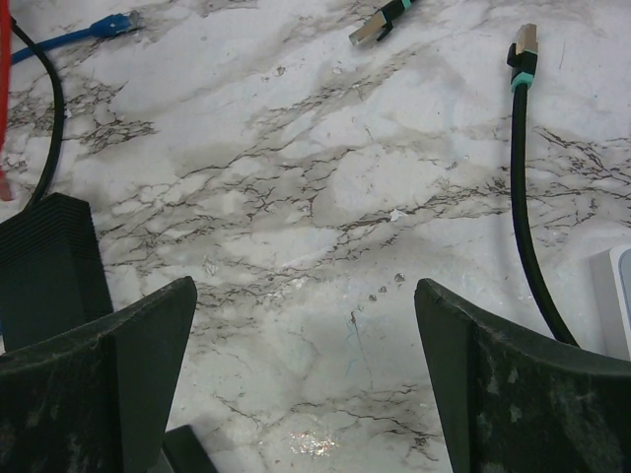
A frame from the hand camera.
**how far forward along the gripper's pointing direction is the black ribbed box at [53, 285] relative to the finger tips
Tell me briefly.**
Still 0.057 metres.

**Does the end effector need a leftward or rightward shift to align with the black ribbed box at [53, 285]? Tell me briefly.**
My answer: left.

